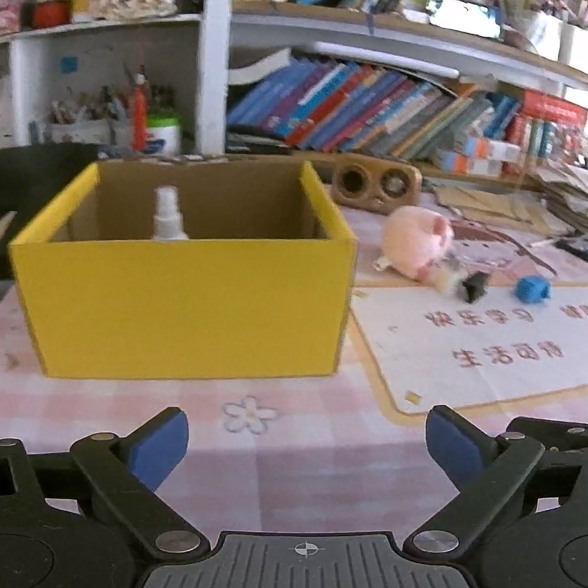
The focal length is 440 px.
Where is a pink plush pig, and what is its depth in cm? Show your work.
Pixel: (416, 236)
Endpoints: (404, 275), (426, 209)
Apparent size = √((426 − 404)² + (275 − 209)²) = 70 px
Actual size ≈ 8.0 cm
Depth = focal length × actual size ÷ apparent size = 440 × 8.0 ÷ 70 = 50.3 cm
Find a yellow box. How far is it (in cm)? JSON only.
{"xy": [253, 297], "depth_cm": 29.7}
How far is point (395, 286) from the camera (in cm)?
48.7
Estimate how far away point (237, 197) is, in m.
0.468
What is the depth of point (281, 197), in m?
0.475
